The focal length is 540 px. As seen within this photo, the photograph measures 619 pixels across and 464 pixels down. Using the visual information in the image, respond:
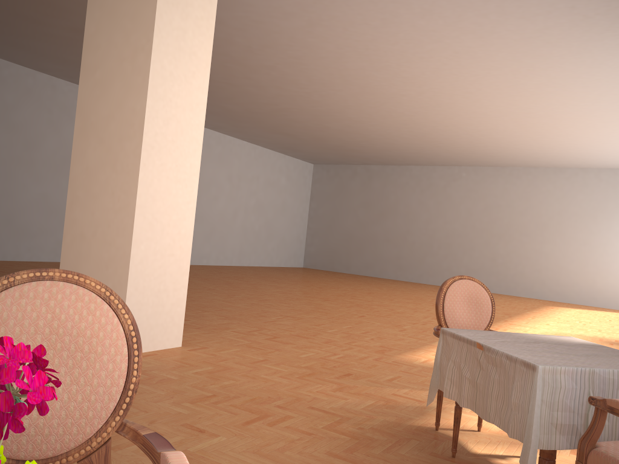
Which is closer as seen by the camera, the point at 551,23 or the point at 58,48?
the point at 551,23

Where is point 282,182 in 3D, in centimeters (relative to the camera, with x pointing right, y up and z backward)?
(-96, 200, -1904)

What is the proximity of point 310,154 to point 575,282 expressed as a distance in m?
9.19

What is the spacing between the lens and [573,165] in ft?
51.1

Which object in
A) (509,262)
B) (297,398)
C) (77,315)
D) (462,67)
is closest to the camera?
(77,315)

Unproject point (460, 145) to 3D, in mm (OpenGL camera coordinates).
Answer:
(4030, 2492, -14323)

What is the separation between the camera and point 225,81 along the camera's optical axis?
34.6ft

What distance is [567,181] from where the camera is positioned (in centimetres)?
1595

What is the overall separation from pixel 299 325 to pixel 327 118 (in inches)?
291

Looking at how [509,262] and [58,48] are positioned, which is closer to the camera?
[58,48]

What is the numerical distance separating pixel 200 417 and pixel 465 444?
4.91 feet

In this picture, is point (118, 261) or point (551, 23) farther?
point (551, 23)

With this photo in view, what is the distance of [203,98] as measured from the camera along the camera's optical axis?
4710 millimetres

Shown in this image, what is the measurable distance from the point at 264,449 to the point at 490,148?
13.2m

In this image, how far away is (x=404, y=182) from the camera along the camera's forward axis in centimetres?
1866

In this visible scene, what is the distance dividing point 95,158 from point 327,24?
4.13 metres

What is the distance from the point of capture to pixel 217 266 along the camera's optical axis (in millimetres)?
15932

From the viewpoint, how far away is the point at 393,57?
8297 millimetres

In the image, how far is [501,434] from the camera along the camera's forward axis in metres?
3.25

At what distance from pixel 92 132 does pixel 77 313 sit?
3.81 metres

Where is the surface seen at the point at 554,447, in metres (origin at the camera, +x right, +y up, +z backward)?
(0.90, -0.77, -1.97)

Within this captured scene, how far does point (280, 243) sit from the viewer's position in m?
19.2

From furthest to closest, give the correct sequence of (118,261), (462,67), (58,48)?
(58,48), (462,67), (118,261)
